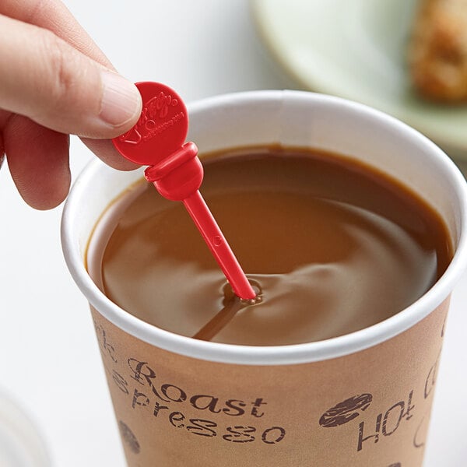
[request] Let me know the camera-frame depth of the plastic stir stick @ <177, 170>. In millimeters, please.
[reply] Around 288mm.
